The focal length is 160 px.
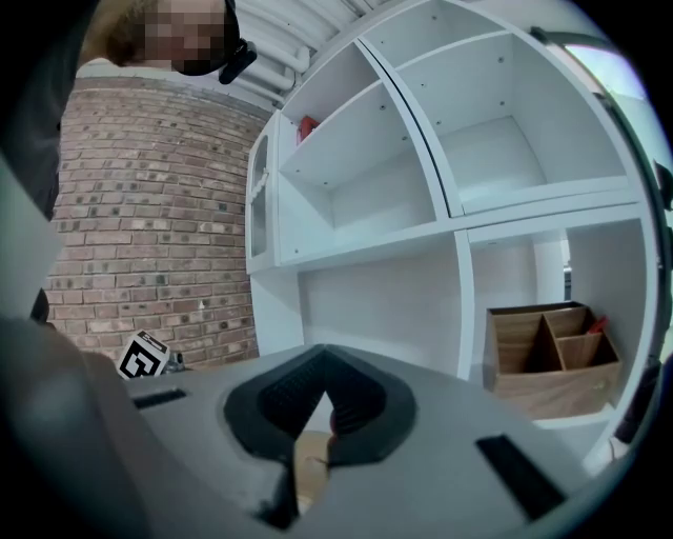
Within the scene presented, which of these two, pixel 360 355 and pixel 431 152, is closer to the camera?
pixel 360 355

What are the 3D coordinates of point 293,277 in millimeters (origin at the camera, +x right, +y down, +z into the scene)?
(-179, 48, 787)

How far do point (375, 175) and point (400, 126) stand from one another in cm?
17.8

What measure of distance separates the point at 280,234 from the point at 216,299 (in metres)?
0.489

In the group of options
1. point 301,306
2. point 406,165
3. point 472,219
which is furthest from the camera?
point 301,306

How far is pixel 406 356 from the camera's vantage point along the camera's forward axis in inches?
19.32

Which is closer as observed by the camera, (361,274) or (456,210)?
(456,210)

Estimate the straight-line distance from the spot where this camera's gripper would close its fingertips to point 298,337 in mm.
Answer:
737

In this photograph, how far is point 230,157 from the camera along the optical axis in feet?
2.322

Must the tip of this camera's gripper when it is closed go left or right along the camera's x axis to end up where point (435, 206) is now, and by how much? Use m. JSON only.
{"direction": "right", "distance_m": 0.139}

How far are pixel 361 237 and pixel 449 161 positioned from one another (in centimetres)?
34.9

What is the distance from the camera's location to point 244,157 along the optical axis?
30.19 inches

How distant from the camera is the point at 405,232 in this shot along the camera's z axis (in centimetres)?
19.8

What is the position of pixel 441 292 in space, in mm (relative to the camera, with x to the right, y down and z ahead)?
(336, 73, 418)

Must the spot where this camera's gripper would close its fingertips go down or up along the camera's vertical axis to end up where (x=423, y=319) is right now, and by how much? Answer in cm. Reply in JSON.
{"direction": "down", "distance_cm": 11.4}

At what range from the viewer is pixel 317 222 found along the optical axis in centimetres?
55.8

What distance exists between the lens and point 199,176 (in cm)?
59.3

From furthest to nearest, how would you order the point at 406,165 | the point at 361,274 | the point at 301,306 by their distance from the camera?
1. the point at 301,306
2. the point at 361,274
3. the point at 406,165

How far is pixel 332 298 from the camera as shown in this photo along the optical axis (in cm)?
72.7

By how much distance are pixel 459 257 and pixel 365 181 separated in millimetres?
455

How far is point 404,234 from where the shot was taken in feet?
0.653

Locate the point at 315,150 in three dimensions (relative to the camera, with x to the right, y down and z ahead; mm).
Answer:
(-38, -329, 385)

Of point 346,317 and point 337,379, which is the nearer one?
point 337,379

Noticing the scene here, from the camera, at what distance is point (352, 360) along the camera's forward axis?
84 millimetres

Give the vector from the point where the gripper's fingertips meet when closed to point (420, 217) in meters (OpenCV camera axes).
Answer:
(0.253, -0.190, 0.281)

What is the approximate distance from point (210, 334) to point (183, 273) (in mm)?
299

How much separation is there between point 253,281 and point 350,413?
26.03 inches
